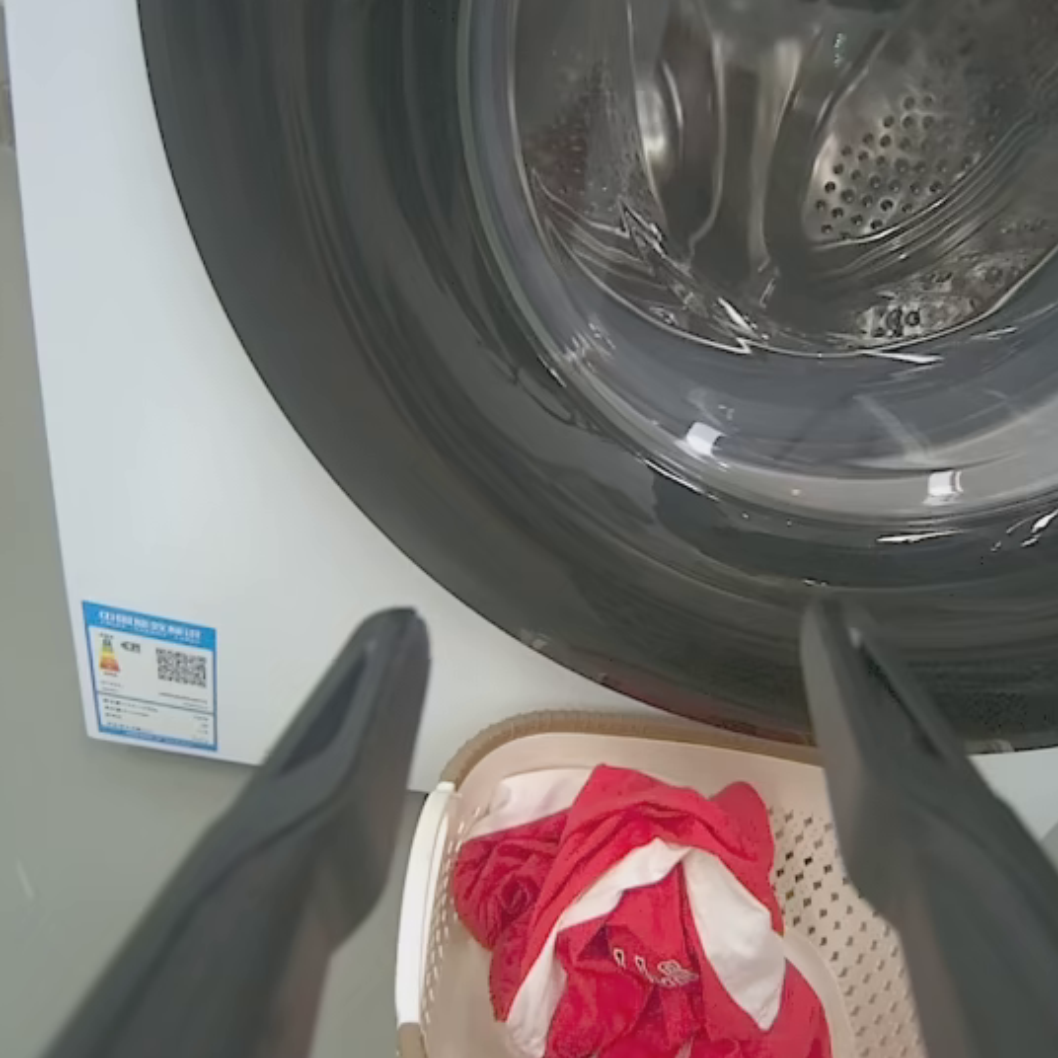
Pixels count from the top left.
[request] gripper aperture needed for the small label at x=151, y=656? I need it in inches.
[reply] 2.7 inches
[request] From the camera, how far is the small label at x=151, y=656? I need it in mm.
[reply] 527 millimeters
